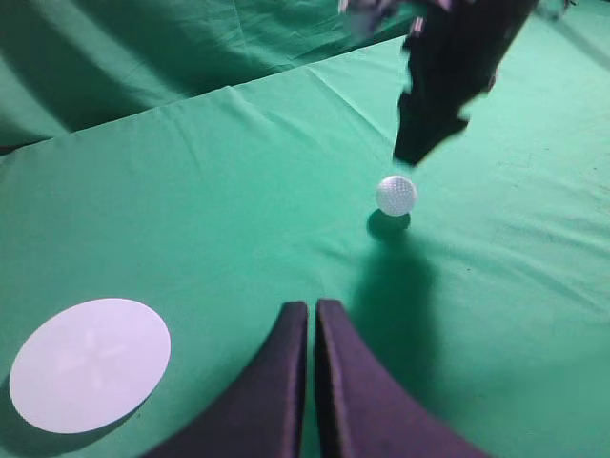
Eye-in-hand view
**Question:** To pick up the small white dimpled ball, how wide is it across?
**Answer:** About 38 millimeters.

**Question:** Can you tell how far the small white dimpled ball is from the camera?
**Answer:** About 452 millimeters.

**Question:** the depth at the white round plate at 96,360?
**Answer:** About 377 millimeters.

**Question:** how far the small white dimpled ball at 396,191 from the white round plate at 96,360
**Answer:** About 299 millimeters.

